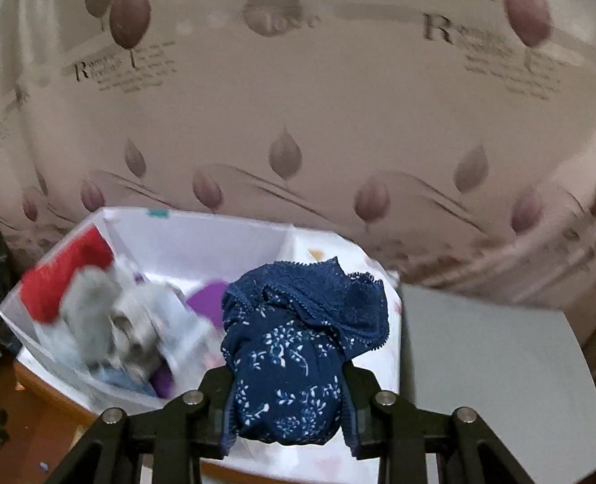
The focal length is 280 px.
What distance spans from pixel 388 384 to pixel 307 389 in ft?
0.842

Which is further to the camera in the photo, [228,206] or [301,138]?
[228,206]

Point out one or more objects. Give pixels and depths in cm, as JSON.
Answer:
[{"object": "open white box", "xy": [203, 240], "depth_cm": 33.1}, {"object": "grey slab", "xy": [494, 387], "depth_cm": 27.7}]

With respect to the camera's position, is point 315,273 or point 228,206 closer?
point 315,273

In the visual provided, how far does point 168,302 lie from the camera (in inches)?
7.47

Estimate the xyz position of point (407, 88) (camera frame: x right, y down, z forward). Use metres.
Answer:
(0.145, -0.209, 0.306)

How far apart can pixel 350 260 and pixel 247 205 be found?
8.11 inches

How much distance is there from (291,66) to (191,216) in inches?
9.39

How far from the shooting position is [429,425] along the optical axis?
61 millimetres

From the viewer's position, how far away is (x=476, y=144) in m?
0.324

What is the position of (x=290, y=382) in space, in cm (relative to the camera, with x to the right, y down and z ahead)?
(-0.2, 4.2, 7.5)

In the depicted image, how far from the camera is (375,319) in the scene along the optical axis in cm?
10.1

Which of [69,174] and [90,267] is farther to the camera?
[69,174]

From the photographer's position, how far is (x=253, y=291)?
0.104m

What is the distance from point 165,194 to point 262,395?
1.662ft

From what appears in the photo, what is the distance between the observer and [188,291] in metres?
0.361

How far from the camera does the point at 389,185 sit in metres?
0.405

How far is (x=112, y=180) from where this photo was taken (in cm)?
47.0
